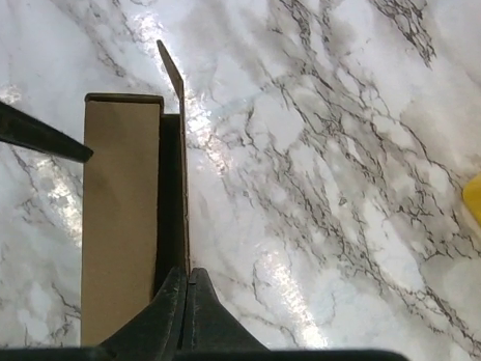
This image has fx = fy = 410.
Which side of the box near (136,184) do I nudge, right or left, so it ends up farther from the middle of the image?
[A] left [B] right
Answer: B
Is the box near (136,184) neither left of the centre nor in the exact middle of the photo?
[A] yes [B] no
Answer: B
